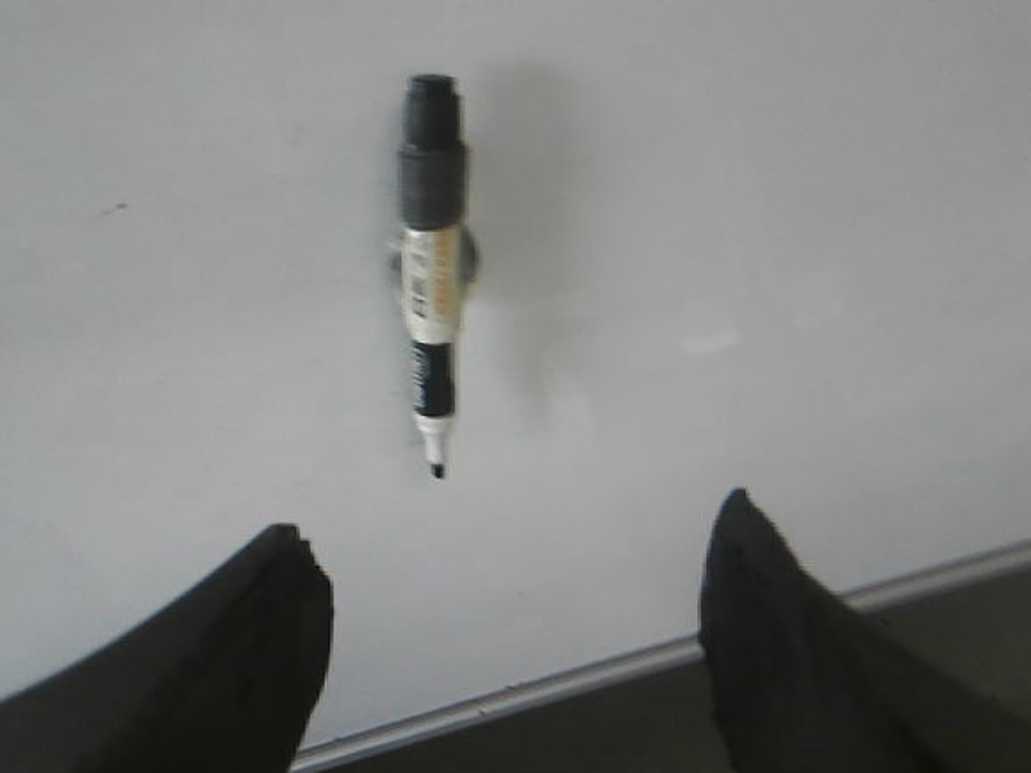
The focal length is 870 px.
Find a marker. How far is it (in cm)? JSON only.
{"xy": [432, 156], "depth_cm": 24.8}
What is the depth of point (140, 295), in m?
0.284
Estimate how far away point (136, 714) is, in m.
0.072
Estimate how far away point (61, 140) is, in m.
0.254
